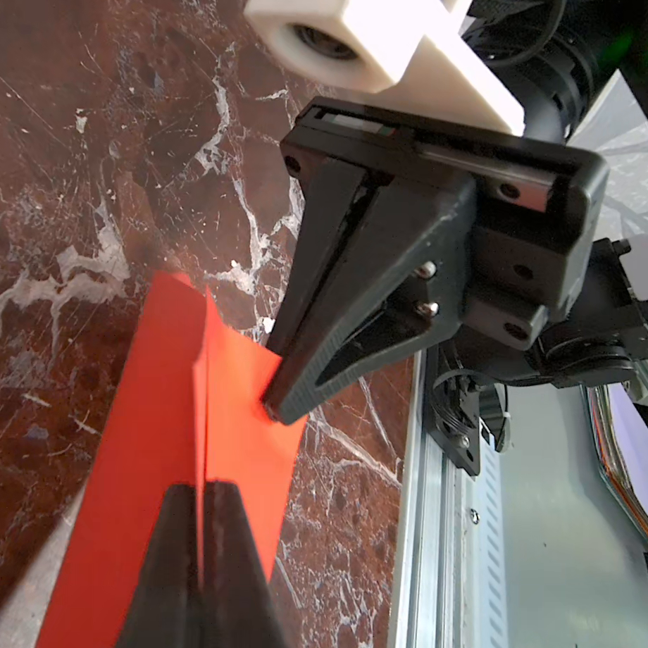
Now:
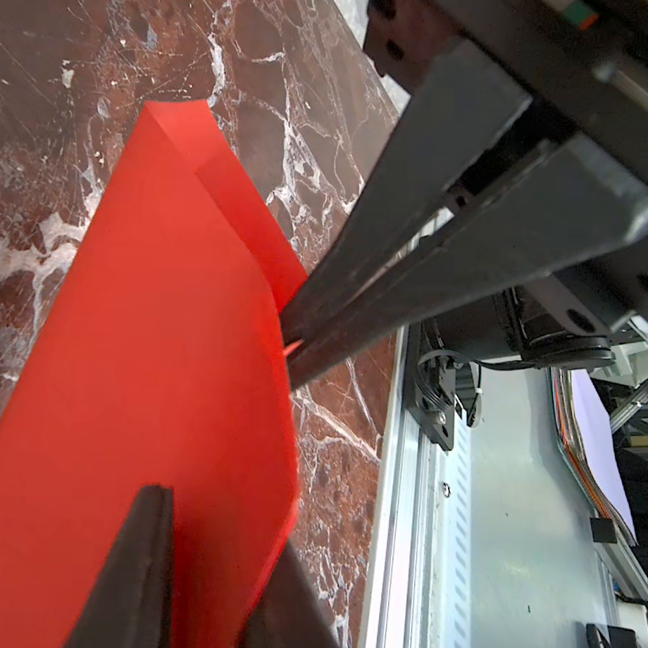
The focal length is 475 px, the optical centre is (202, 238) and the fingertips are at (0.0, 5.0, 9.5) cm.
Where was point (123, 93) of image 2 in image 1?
[133, 135]
